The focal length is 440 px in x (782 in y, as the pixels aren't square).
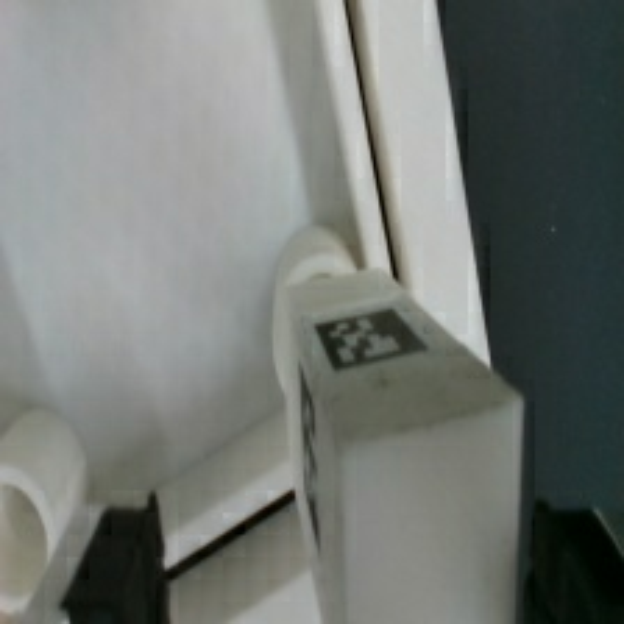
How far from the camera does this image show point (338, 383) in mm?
84

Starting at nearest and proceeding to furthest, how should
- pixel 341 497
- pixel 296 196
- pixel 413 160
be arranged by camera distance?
pixel 341 497
pixel 413 160
pixel 296 196

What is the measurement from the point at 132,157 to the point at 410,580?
134 millimetres

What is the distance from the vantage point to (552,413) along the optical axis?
194mm

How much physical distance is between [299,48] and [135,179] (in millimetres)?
66

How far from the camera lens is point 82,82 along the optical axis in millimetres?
156

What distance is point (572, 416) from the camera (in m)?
0.195

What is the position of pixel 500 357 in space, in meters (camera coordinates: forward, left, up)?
(0.188, -0.078, -0.012)

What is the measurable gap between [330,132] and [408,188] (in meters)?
0.036

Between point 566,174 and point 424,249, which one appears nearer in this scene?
point 424,249

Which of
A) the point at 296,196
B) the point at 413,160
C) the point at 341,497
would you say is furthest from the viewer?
the point at 296,196

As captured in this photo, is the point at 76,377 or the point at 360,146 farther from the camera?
the point at 76,377

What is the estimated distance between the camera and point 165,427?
0.179m

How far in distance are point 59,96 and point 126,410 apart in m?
0.070

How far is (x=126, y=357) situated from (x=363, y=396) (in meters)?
0.126

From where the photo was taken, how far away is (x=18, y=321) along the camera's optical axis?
0.553 ft

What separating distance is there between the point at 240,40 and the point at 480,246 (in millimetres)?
104

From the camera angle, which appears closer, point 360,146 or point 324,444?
point 324,444

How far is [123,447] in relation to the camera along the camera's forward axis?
17.9 centimetres

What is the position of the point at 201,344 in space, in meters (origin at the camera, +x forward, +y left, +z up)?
(0.175, 0.045, -0.008)

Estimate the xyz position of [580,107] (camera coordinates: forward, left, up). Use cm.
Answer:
(17.2, -10.3, 4.4)

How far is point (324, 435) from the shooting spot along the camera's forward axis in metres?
0.081

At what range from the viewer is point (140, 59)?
0.157 meters
